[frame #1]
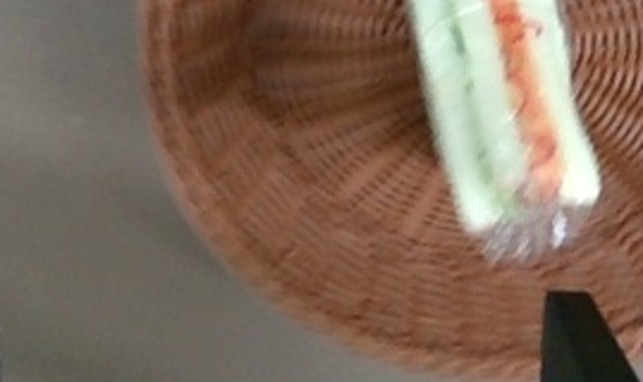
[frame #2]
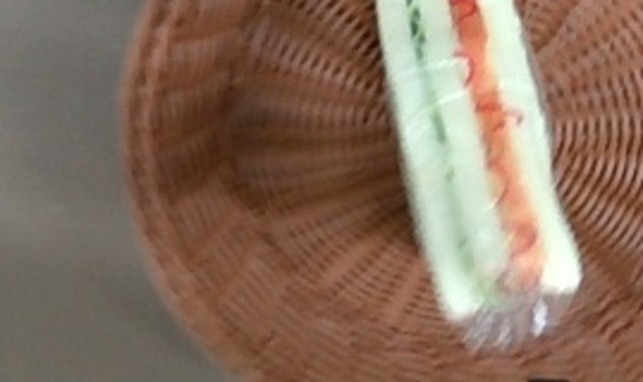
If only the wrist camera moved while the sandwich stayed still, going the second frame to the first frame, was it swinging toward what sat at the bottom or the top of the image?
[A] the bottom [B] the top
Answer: [A] the bottom
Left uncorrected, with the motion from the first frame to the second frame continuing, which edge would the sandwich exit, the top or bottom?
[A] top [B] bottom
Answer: [B] bottom
